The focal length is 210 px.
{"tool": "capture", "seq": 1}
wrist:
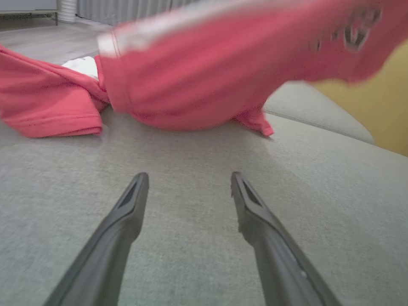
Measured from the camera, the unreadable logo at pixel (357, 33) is one hundred seventy-four millimetres away.
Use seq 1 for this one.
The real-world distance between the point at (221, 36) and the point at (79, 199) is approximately one hundred seventy-three millimetres.
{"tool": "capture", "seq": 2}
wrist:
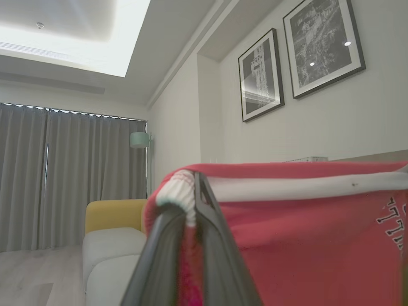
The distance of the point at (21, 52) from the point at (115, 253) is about two thousand six hundred sixty-one millimetres.
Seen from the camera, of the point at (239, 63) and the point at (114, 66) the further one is the point at (114, 66).
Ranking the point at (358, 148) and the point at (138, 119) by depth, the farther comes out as the point at (138, 119).
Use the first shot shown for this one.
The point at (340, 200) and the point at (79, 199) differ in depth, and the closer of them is the point at (79, 199).
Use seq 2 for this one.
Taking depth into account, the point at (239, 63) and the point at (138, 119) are two thousand three hundred thirty-two millimetres apart.
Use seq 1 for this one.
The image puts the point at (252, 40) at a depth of one hundred seventy-two millimetres.
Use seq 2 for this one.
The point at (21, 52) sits two thousand three hundred four millimetres from the camera.
